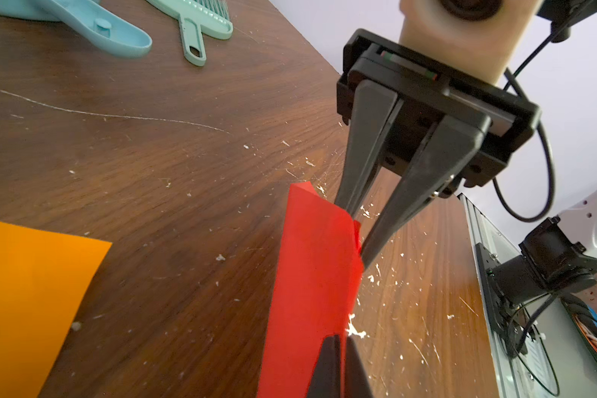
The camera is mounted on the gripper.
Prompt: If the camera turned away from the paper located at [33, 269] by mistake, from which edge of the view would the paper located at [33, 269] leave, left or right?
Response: Left.

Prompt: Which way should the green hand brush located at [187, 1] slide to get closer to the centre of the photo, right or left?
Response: Right.

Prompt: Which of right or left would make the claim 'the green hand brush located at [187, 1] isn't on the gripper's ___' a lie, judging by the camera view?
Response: Left.

